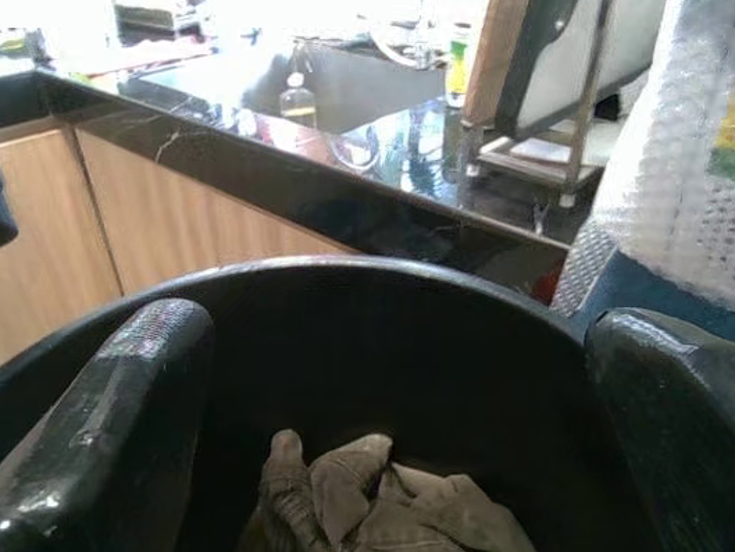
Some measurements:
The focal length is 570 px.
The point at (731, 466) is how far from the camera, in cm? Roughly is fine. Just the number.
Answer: 7
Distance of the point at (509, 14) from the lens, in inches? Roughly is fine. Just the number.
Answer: 17
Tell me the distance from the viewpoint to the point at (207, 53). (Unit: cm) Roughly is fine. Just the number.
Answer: 118
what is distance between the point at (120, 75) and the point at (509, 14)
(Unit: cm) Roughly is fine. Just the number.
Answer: 86
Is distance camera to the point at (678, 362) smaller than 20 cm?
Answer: Yes
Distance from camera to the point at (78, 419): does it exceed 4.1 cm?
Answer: Yes
